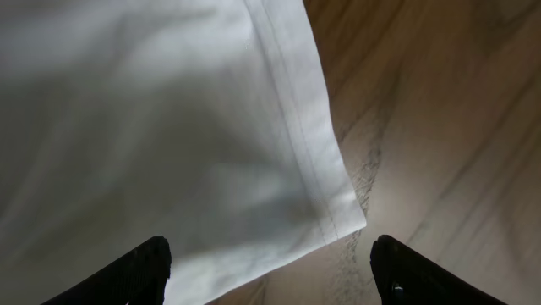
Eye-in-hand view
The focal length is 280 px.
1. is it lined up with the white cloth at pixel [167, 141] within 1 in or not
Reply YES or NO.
NO
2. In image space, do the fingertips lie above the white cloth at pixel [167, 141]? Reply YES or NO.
NO
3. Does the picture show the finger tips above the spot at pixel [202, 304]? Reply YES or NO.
YES
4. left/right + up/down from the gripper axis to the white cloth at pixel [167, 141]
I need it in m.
left by 0.039 m; up by 0.030 m
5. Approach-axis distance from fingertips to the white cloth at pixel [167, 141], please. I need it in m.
0.026 m
